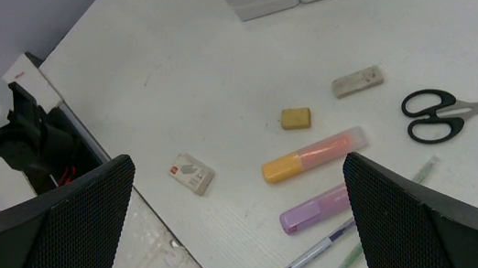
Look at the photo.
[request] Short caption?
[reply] Stationery scattered on a white table
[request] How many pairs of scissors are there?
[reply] There is one pair of scissors.
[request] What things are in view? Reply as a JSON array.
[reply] ["scissors", "orange and pink marker", "purple marker", "slim pens", "small yellowish block", "small grey block", "small pale block", "black gripper fingers", "white table"]
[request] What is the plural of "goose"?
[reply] Geese
[request] remaining fingertip advance to the green pen @ [352, 258]? Tell me briefly.
[reply] About 30 millimetres.
